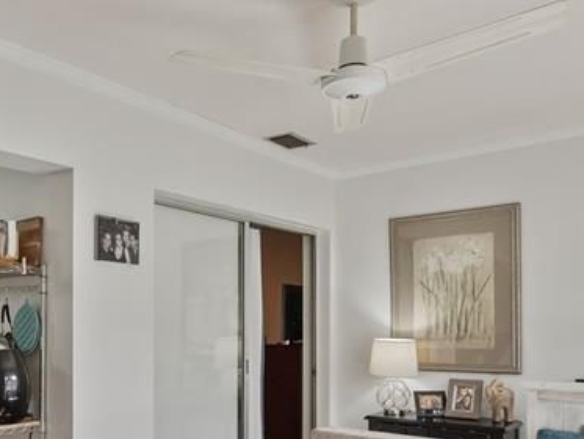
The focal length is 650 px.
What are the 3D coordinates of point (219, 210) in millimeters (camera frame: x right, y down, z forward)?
(-461, -35, 3980)

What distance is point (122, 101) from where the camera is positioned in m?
3.30

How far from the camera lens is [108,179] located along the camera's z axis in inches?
123

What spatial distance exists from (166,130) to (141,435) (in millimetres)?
1628

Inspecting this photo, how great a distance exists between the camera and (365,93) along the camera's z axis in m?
2.42

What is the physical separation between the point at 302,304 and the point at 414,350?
1.00m

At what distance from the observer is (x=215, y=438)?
3883 millimetres

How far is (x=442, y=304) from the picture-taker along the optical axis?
15.2 ft

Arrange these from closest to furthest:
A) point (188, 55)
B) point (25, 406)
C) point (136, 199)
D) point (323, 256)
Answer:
1. point (188, 55)
2. point (25, 406)
3. point (136, 199)
4. point (323, 256)

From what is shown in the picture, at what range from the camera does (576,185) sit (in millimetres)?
4399

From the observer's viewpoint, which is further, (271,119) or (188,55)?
(271,119)

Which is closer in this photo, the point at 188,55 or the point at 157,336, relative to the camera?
the point at 188,55

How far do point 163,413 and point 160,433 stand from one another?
116 mm

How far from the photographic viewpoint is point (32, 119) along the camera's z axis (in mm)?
2785

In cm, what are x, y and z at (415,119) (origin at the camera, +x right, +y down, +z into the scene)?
(65, -52, 407)

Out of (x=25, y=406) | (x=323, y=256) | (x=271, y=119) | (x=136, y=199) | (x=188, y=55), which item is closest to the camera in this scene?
(x=188, y=55)

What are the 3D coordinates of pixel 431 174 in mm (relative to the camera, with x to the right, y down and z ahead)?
(887, -256, 4849)

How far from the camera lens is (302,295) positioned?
5.08m

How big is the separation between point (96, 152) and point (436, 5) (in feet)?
5.08

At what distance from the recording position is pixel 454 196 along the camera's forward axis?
4.74m

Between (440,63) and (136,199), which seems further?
(136,199)

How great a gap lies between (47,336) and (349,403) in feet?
8.60

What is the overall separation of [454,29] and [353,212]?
231 cm
